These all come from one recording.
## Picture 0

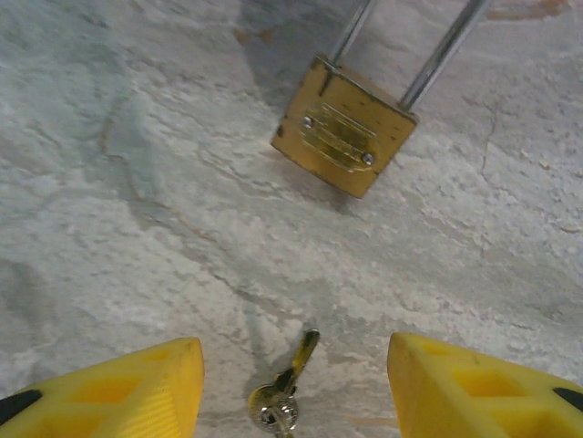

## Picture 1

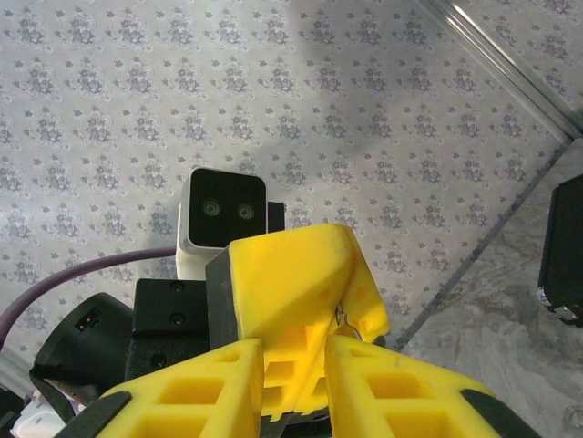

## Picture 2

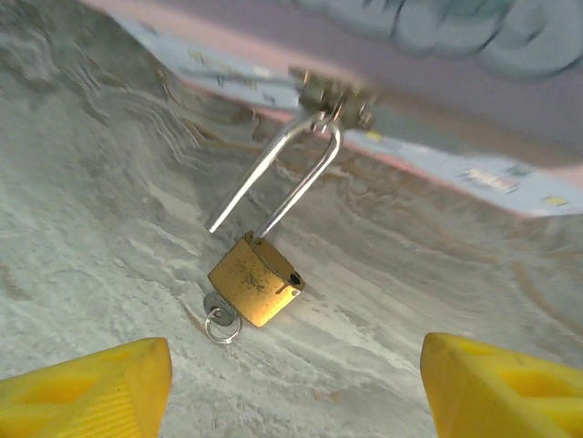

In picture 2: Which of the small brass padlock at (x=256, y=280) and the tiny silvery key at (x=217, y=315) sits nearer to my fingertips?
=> The small brass padlock
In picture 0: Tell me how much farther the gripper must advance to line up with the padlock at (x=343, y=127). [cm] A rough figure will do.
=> 2 cm
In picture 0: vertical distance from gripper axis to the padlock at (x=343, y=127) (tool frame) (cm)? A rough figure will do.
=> Up: 6 cm
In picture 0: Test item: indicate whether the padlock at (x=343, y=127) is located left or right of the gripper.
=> Right
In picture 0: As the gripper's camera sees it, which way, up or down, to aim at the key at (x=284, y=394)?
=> Down
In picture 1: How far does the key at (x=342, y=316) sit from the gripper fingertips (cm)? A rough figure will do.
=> 2 cm
